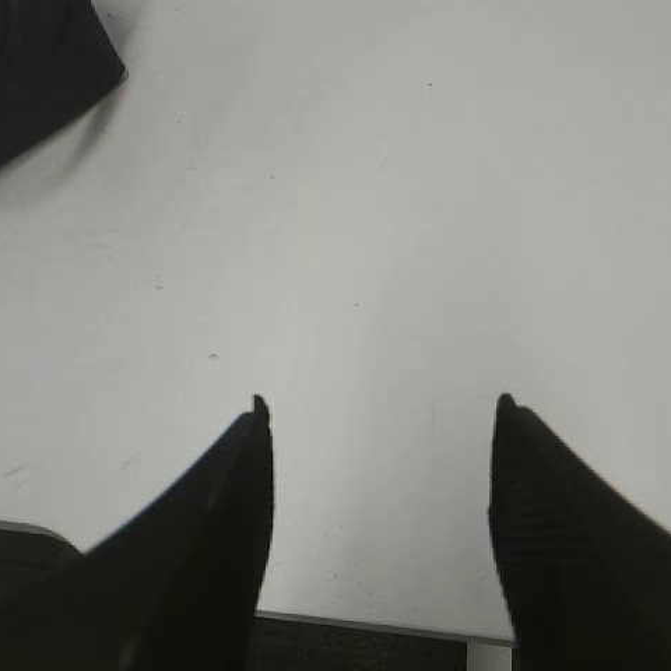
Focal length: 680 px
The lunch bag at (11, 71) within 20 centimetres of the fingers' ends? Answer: Nope
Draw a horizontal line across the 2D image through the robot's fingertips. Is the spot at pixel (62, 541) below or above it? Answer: Below
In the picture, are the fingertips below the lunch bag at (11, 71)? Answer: Yep
